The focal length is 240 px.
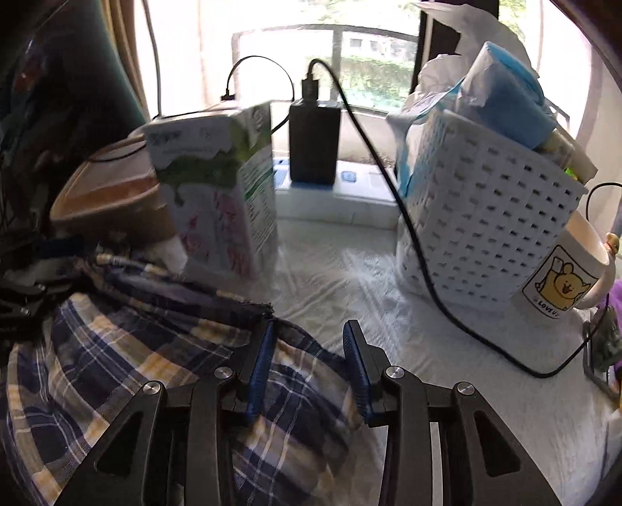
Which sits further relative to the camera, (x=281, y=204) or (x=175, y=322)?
(x=281, y=204)

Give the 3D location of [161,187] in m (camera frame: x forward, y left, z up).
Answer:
(0.109, 0.080, 0.044)

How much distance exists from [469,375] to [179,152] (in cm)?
19.5

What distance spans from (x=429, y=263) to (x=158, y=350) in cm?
16.0

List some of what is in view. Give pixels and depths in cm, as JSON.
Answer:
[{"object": "white perforated basket", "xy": [486, 217], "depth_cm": 8.7}, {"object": "frayed dark hem", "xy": [233, 304], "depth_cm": 12.9}, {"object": "white-covered bench", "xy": [342, 265], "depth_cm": 16.1}]

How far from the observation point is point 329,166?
0.164 m

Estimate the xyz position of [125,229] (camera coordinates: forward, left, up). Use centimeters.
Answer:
(14.3, 13.9, 2.8)

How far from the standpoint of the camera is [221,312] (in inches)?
5.08

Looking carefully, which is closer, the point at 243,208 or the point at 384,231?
the point at 243,208

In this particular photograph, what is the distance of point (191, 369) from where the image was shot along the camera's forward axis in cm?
10.7

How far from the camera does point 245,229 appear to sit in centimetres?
12.3

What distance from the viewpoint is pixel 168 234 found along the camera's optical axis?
174 millimetres

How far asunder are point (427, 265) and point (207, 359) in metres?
0.131

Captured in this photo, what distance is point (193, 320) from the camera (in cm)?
12.9

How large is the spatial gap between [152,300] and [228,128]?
0.113 metres

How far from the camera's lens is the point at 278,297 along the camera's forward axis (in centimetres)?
14.4

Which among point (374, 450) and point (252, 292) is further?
point (252, 292)

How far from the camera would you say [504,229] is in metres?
0.085
